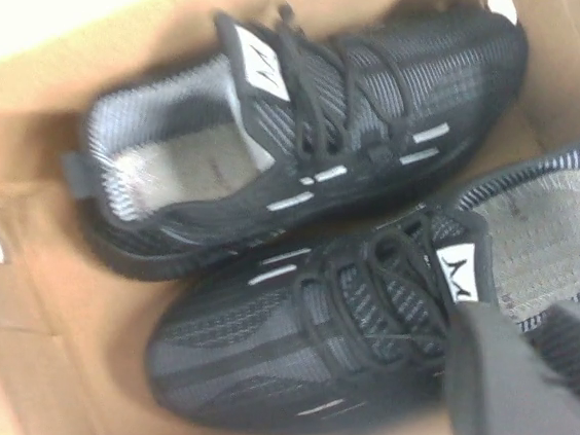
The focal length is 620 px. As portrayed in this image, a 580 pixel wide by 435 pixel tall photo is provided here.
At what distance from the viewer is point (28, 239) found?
0.35 metres

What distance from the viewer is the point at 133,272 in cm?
32.6

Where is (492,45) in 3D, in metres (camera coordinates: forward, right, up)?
(0.321, 0.102, 0.087)

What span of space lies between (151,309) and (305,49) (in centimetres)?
16.4

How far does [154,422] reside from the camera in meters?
0.33

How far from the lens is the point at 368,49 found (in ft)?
0.98

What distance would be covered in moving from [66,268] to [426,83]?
217 mm

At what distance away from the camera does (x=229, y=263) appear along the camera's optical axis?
32.7 centimetres

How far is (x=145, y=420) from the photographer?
0.33 meters

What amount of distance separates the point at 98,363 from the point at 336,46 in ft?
0.68

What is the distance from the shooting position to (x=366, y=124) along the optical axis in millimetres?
290

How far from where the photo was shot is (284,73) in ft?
0.88

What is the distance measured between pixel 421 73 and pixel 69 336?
22.9cm

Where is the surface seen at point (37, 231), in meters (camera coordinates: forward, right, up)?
(0.352, -0.142, -0.008)

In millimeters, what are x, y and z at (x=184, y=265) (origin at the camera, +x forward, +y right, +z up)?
(322, -55, -25)

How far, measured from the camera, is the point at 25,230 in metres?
0.35

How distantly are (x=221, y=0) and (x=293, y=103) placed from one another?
52 millimetres
